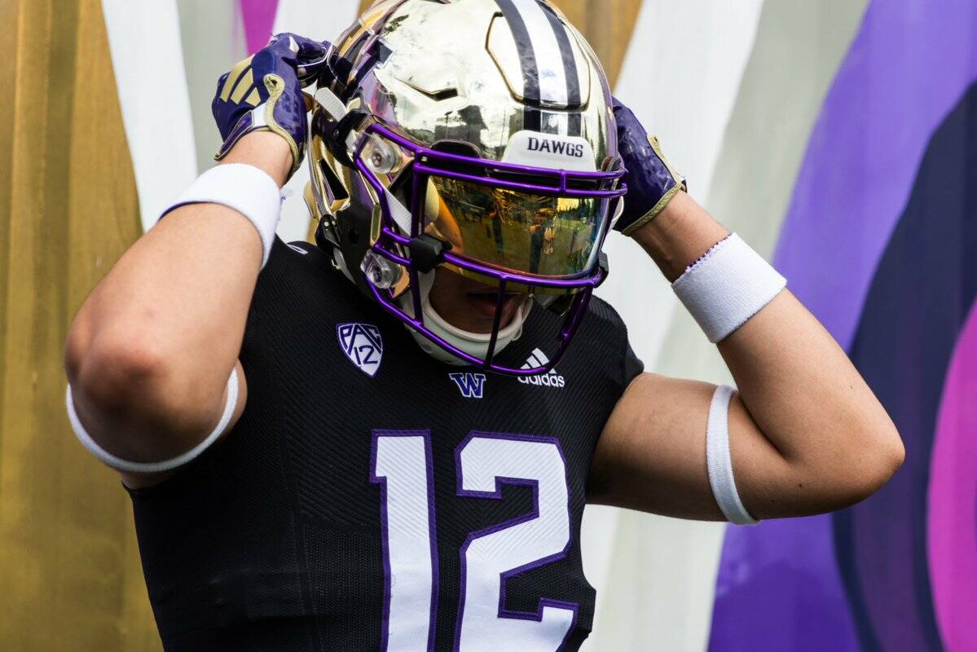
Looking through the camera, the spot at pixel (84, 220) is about 1.88m away.
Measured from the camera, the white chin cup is 1.48m away.
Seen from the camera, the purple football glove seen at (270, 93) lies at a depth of 1.47m.
